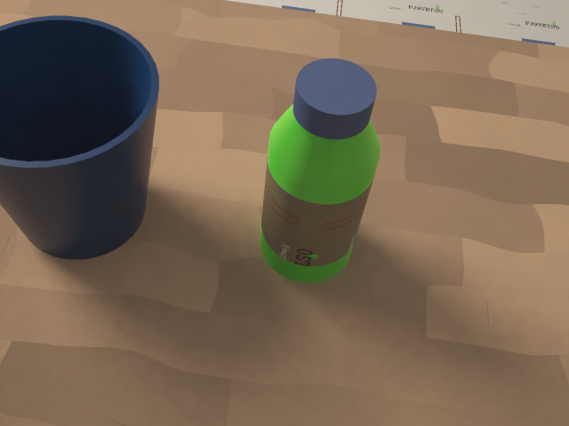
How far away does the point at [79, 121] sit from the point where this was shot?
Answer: 12.7 in
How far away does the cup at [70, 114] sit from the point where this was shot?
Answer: 12.5 in
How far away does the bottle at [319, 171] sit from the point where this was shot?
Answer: 9.9 in
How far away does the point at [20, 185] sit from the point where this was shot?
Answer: 9.8 in
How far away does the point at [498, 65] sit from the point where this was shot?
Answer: 16.5 in
